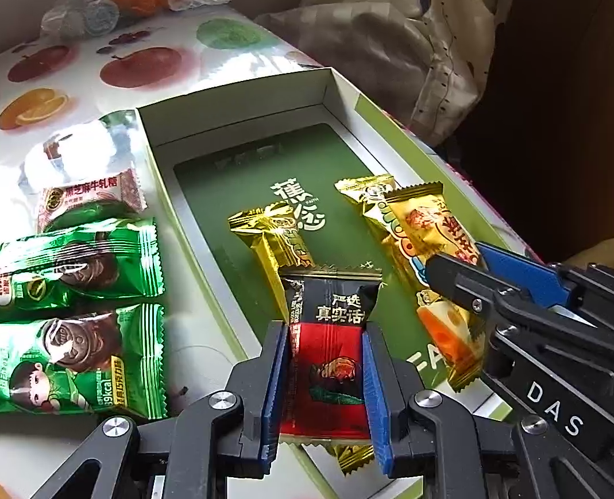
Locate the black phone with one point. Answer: Not found.
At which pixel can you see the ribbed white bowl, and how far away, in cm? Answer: No ribbed white bowl in this image.
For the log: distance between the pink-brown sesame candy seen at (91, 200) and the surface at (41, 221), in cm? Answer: 3.7 cm.
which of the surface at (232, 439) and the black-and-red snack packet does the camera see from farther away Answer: The black-and-red snack packet.
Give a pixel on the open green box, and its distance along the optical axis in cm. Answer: (231, 128), 23.3 cm
